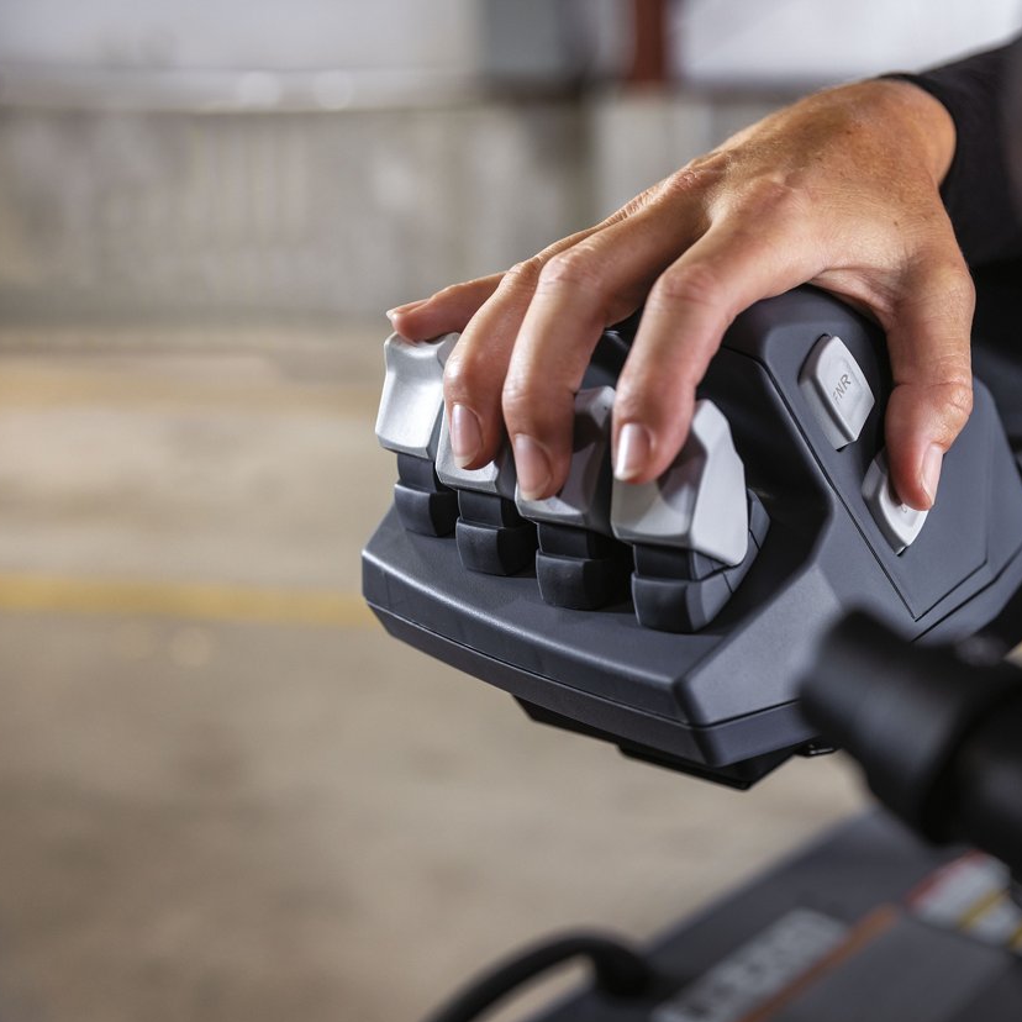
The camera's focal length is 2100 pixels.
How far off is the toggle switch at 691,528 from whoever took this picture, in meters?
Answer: 0.573
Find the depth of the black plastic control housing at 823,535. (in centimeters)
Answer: 60.9
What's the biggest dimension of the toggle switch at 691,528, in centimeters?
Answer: 6.3
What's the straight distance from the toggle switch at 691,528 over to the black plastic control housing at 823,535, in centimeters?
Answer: 5.2
